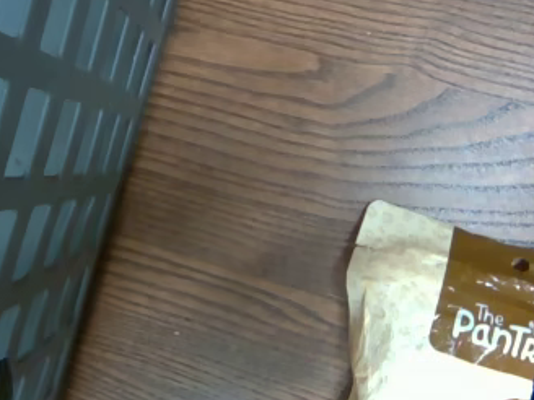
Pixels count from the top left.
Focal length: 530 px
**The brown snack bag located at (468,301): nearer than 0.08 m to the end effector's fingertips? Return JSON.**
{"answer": false}

